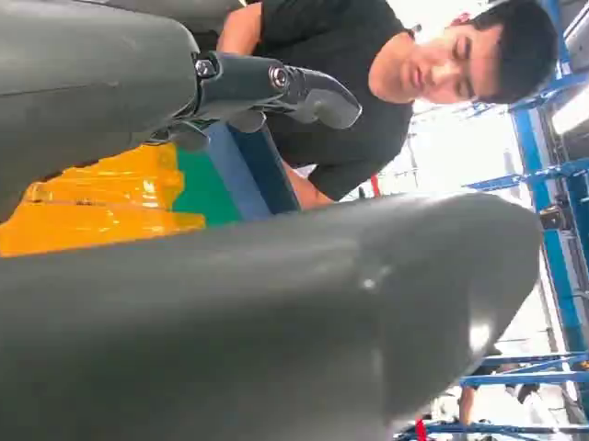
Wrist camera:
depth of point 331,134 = 93.1 centimetres
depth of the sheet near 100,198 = 41.5 centimetres
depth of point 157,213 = 47.5 centimetres
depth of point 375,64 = 84.0 centimetres
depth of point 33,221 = 36.0 centimetres
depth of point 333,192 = 107.0 centimetres
